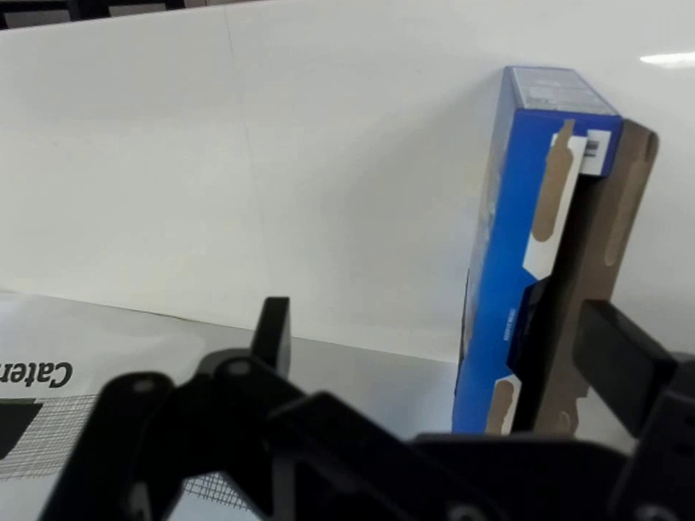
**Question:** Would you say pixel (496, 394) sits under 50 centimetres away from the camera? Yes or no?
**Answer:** Yes.

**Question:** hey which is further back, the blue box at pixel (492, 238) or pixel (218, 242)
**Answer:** pixel (218, 242)

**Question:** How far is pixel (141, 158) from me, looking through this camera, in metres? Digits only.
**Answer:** 0.400

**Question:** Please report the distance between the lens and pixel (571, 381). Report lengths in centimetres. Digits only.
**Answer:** 23.9

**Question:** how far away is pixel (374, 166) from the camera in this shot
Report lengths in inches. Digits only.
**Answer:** 14.8

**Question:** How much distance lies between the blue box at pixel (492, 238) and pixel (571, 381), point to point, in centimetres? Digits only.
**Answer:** 7.3

